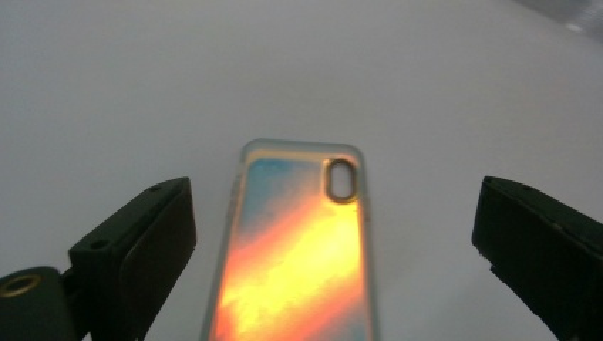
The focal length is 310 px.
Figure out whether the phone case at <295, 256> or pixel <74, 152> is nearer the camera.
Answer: the phone case at <295, 256>
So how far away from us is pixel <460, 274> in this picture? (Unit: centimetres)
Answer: about 16.5cm
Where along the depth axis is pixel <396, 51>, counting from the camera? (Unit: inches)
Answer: about 11.3in
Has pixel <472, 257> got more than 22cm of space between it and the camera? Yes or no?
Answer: no
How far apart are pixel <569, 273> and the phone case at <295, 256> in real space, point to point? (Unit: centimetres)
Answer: about 11.8cm
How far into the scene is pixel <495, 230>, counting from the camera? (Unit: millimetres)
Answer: about 83mm
